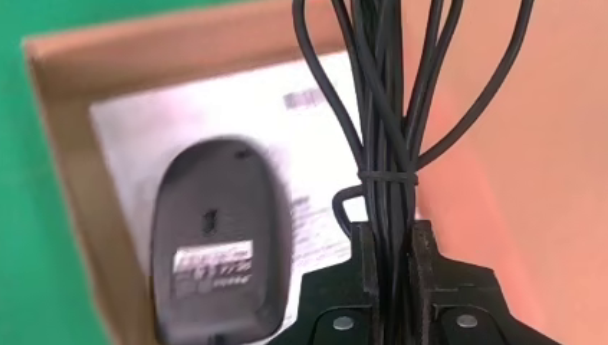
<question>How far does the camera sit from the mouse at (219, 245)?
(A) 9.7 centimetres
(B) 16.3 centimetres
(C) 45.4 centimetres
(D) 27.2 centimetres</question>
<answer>D</answer>
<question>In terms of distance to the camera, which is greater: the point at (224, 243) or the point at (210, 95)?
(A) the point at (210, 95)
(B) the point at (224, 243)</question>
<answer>A</answer>
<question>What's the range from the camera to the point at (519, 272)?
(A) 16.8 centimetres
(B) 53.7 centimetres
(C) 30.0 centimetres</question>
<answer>C</answer>
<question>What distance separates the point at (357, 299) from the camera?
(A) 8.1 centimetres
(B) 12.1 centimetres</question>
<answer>B</answer>
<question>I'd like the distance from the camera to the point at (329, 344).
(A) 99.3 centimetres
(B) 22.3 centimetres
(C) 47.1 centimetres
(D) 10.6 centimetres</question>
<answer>D</answer>
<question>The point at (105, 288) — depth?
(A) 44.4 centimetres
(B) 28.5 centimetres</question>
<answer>B</answer>
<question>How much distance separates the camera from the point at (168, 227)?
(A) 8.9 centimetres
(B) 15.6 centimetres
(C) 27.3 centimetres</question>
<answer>C</answer>
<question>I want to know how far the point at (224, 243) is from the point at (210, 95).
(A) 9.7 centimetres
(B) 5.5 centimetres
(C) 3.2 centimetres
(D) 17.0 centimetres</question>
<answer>A</answer>
